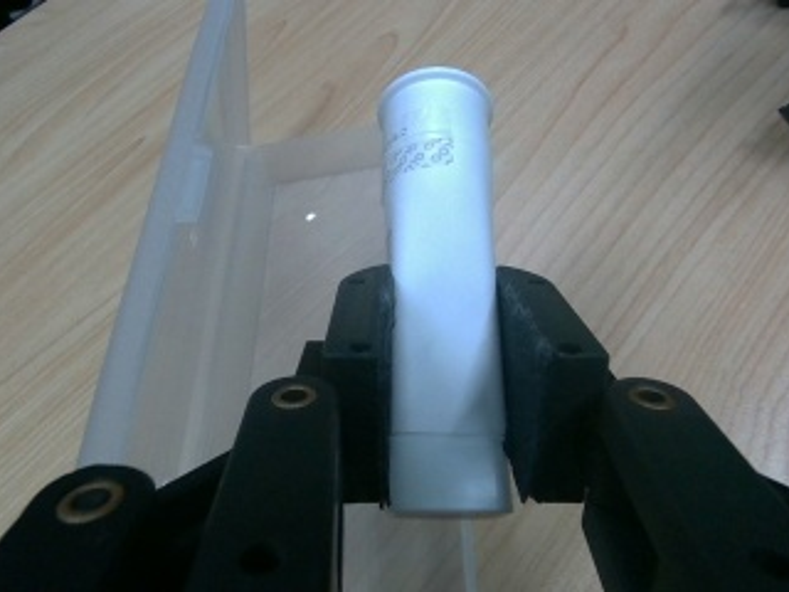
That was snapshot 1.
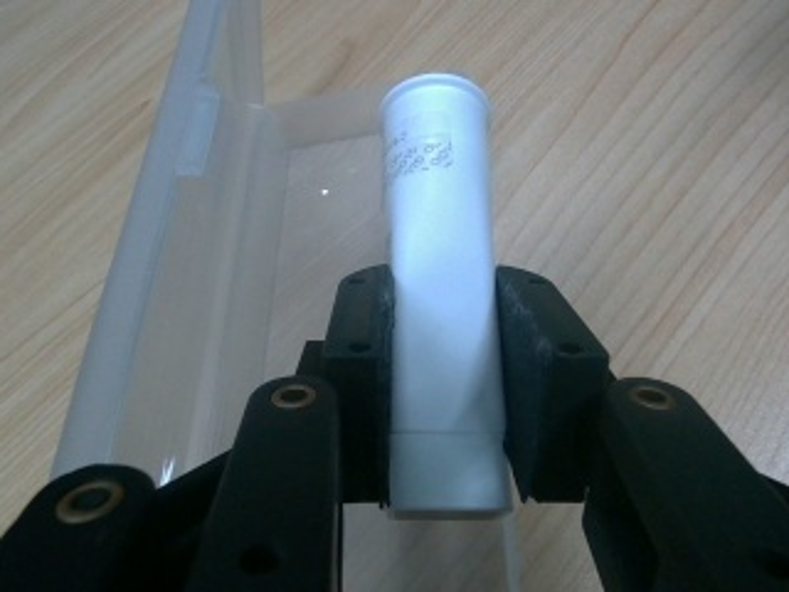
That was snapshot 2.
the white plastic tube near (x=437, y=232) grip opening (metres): 0.018
